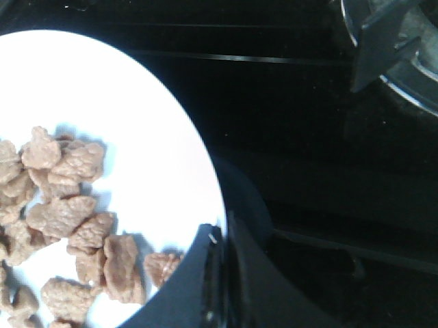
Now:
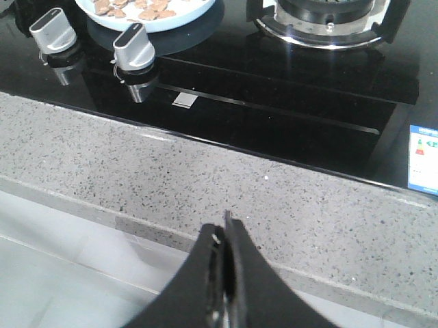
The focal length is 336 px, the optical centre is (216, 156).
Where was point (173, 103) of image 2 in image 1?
out of view
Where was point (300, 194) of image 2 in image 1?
out of view
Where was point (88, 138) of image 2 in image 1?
out of view
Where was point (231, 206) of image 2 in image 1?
out of view
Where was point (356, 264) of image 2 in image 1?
out of view
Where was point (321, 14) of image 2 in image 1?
out of view
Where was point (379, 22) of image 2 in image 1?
out of view
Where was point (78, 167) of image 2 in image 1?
out of view
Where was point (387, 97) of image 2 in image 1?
out of view
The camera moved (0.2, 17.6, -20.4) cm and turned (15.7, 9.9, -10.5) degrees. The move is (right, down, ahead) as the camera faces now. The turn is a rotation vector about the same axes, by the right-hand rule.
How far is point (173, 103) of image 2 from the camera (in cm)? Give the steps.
Same point in image 1: out of view, so can't triangulate
Depth by eye ~ 32.8 cm
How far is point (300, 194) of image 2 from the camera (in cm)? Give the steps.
Same point in image 1: out of view, so can't triangulate
Depth by eye ~ 27.0 cm
